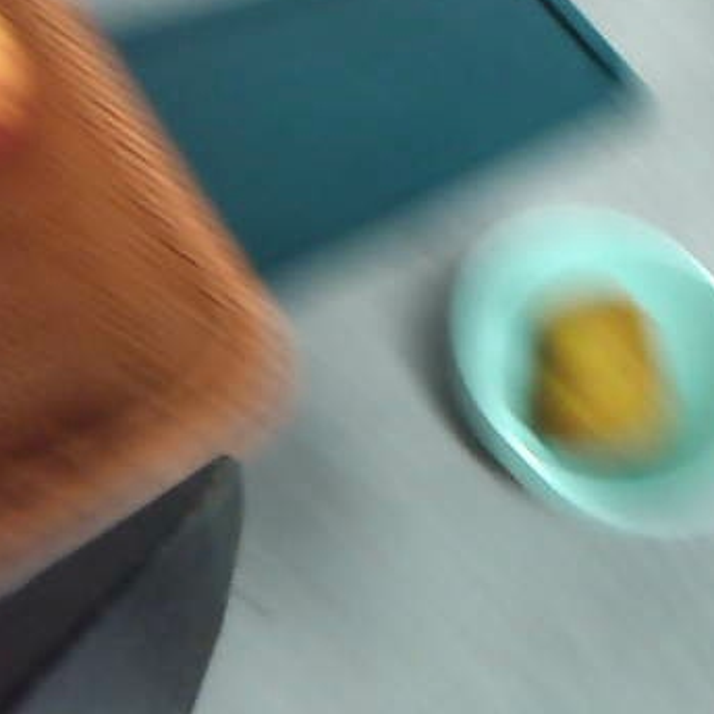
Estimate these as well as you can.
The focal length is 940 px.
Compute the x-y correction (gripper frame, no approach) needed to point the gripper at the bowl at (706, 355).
Right by 8.9 centimeters and down by 11.0 centimeters.

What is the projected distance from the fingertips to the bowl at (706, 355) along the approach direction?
25.3 centimeters.

